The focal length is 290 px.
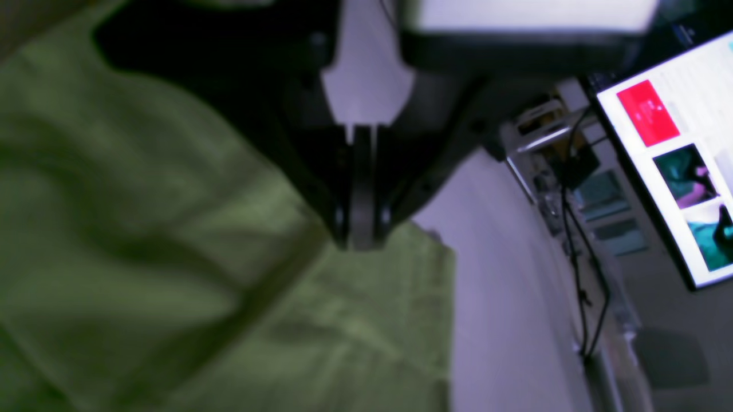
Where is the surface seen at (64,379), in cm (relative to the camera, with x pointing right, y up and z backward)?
(-8.2, -4.7, -8.0)

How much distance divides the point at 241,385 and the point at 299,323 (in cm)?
3.1

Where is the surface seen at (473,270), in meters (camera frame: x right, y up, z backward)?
(0.115, -0.072, -0.318)

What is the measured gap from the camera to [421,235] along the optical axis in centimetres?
26.2

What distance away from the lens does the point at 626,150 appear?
588mm

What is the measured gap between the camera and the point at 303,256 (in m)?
0.15

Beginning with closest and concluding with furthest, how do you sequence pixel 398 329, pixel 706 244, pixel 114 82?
pixel 114 82
pixel 398 329
pixel 706 244

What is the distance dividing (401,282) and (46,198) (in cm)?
18.2

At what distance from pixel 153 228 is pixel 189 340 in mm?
42

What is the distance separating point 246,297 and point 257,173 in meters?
0.06

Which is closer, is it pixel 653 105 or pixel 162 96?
pixel 162 96

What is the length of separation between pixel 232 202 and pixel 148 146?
0.04 m

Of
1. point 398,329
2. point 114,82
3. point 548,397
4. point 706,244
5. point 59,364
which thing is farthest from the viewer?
point 706,244

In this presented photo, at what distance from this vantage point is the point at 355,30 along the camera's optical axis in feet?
1.05

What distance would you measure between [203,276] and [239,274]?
1.3 cm

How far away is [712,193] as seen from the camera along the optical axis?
50.0cm

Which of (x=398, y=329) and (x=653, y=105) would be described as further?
(x=653, y=105)

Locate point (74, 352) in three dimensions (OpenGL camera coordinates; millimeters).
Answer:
(-81, -41, -84)

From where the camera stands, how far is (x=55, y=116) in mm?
100

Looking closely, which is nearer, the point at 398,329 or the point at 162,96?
the point at 162,96

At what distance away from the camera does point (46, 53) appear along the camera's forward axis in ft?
0.34

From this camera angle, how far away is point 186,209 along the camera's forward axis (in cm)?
12.2

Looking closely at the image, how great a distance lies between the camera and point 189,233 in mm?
119
